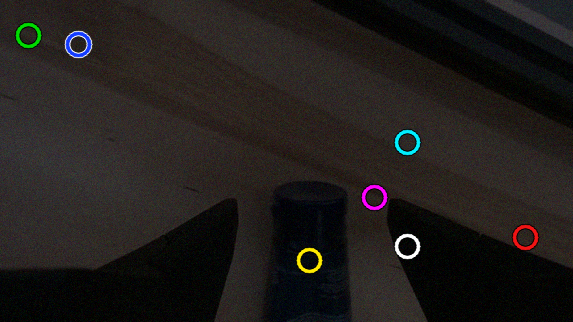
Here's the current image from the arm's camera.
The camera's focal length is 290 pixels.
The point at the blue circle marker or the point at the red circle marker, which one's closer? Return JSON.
{"estimate": "point at the blue circle marker"}
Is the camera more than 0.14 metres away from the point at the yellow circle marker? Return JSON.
{"estimate": false}
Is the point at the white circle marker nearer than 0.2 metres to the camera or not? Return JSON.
{"estimate": true}
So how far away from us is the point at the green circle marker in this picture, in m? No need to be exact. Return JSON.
{"estimate_m": 0.11}
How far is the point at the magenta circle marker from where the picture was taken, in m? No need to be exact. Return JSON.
{"estimate_m": 0.13}
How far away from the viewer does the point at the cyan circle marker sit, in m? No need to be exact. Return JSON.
{"estimate_m": 0.13}
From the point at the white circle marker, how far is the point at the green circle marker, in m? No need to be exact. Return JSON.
{"estimate_m": 0.16}
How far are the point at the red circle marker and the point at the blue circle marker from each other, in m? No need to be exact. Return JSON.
{"estimate_m": 0.22}
